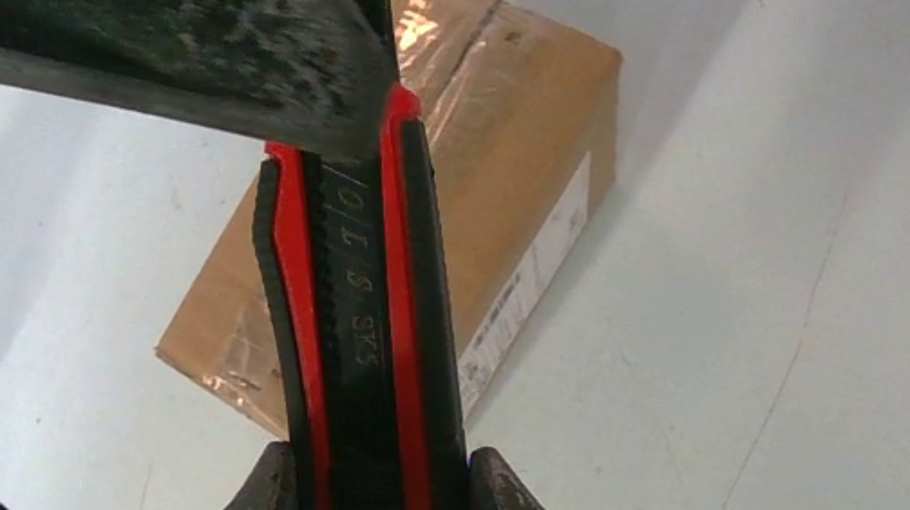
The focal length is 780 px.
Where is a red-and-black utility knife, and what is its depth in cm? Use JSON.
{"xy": [346, 219], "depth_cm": 13.2}
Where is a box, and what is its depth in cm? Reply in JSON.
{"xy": [512, 76], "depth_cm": 26.9}
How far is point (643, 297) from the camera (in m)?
0.361
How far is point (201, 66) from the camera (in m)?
0.091
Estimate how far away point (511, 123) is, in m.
0.268
